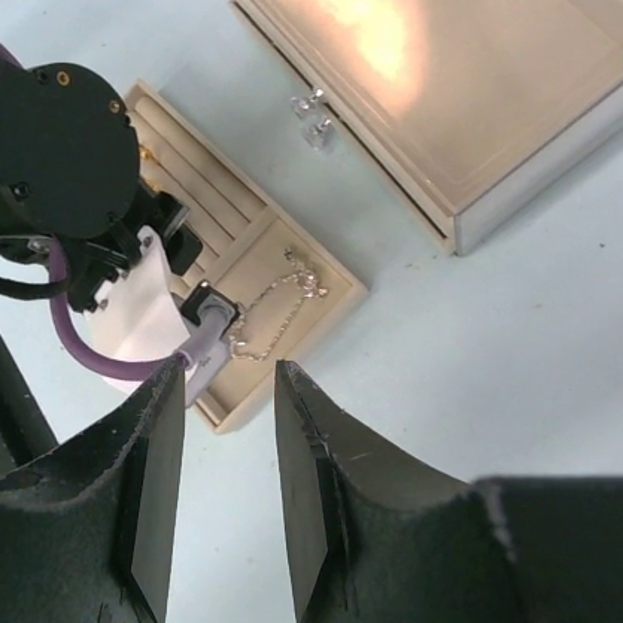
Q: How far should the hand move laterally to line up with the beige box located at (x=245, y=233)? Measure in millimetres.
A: 9 right
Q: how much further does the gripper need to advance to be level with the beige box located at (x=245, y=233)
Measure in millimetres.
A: 201
